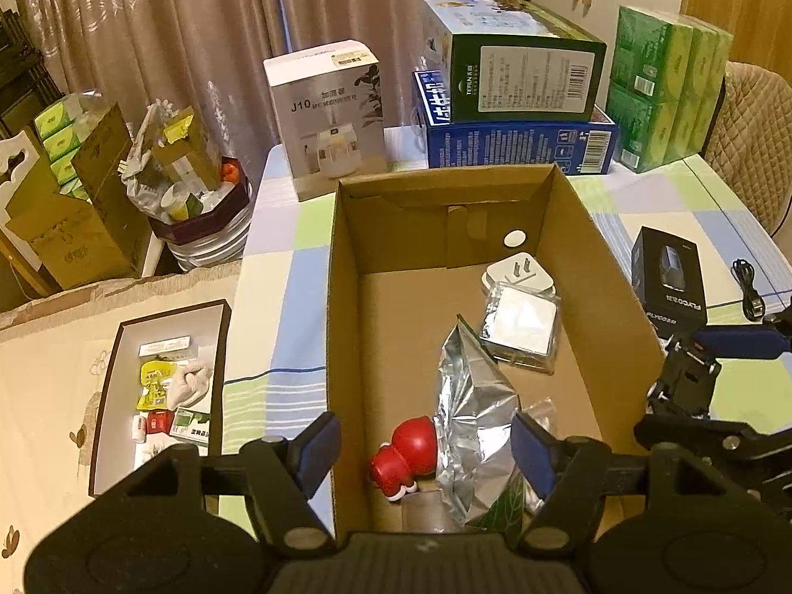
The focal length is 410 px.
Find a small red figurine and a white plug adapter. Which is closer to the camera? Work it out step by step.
Small red figurine: at (405, 457), depth ≈ 29.4 cm
White plug adapter: at (517, 272), depth ≈ 40.6 cm
Depths: 29.4 < 40.6
Closer: small red figurine
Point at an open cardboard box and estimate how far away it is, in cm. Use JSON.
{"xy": [614, 280], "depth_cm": 29.0}
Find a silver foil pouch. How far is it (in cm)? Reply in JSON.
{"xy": [473, 413], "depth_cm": 28.8}
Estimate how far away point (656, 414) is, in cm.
15.3
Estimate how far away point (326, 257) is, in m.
0.469
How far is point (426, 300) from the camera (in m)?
0.429
